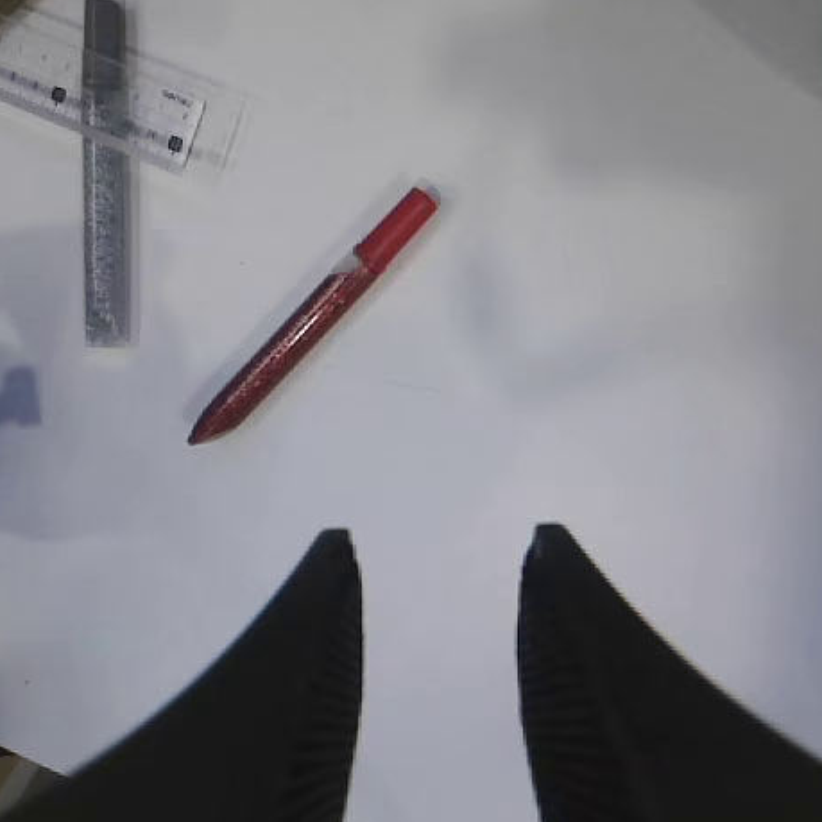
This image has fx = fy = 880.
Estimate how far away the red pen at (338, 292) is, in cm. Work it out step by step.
Actual span ~ 13.1 cm
Endpoints: (194, 443), (432, 195)
Span in the image = sqrt((432 - 194)**2 + (443 - 195)**2) = 344 px
Distance from the camera = focal length * actual span / span in the image = 880 * 13.1 / 344 = 33.5 cm
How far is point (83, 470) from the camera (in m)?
0.362
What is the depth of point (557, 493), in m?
0.323
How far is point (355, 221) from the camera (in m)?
0.328
